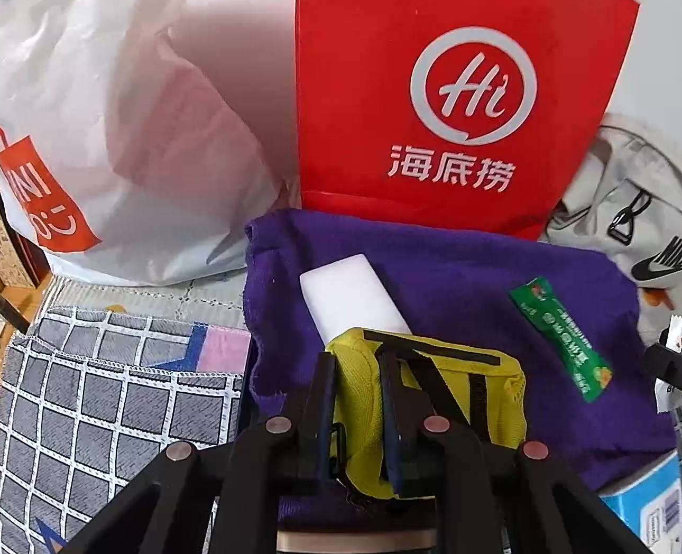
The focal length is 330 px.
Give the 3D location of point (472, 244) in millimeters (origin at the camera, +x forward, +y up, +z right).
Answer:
(255, 27, 110)

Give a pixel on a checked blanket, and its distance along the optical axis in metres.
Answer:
(94,416), 0.172 metres

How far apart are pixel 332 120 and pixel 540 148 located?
0.152 metres

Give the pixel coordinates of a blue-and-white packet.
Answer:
(650, 511)

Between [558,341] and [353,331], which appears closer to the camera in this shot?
[353,331]

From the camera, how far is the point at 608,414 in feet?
0.602

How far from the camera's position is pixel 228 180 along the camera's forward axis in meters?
0.204

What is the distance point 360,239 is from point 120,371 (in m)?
0.215

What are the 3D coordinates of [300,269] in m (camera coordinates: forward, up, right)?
(0.234, 0.006, -0.030)

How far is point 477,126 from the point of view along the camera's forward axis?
0.186 m

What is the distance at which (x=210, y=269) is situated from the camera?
0.233m

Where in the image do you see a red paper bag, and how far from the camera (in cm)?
(445, 70), 15.9 cm

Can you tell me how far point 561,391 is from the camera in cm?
19.9

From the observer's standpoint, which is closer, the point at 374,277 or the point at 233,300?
the point at 374,277

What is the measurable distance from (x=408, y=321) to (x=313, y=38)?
20.4cm

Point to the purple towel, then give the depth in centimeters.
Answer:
[464, 277], 26.4 centimeters

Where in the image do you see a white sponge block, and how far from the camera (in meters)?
(350, 298), 0.210 meters

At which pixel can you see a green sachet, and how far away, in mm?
(560, 337), 228 mm

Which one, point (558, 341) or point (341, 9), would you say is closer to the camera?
point (341, 9)

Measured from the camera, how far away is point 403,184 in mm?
234

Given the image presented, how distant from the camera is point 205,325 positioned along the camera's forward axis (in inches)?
8.98

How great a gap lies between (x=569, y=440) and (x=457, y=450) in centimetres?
19.7

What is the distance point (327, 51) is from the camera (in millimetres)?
158
